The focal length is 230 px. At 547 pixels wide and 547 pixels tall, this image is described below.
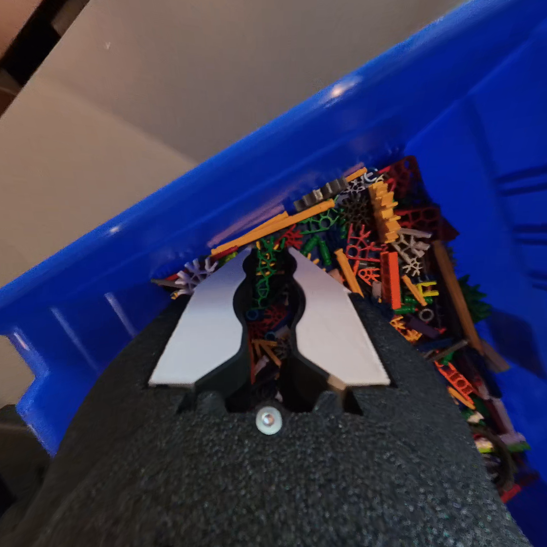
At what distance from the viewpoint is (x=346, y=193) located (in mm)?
150

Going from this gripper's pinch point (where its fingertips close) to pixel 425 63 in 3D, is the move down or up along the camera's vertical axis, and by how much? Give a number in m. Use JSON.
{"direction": "up", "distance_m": 0.038}

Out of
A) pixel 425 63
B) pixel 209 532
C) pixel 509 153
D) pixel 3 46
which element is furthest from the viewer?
pixel 3 46

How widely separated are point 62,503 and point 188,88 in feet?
0.644

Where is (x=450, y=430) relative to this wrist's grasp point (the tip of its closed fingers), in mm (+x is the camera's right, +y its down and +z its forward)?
(41, 52, -99)

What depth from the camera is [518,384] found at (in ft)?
0.479

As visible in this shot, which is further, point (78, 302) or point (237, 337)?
point (78, 302)

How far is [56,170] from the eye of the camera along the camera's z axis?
0.545 ft

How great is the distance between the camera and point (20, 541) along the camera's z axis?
0.129ft

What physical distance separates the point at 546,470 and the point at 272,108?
1.025 ft

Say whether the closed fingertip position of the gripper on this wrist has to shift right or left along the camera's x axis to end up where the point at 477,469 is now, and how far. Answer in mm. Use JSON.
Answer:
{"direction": "right", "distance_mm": 42}

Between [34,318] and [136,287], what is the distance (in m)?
0.053

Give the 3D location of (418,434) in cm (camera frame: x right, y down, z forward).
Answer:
(3.3, 3.7, 5.2)

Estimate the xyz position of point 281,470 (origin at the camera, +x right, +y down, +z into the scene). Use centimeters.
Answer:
(0.2, 3.8, 4.4)

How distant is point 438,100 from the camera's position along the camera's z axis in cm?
8.9

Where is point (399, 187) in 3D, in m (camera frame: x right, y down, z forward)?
(0.078, -0.053, 0.142)

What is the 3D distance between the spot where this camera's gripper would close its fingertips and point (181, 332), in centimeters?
8.8

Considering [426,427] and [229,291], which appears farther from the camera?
[229,291]

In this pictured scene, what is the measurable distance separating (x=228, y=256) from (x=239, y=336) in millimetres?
88

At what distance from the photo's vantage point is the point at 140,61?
0.148 metres

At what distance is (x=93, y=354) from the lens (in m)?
0.106

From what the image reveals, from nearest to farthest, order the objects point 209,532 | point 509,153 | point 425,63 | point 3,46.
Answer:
1. point 209,532
2. point 425,63
3. point 509,153
4. point 3,46

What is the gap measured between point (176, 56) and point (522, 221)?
0.210 metres

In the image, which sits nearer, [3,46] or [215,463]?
[215,463]

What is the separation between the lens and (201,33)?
0.143m

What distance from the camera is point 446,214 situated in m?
0.135

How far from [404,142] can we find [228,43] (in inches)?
4.91
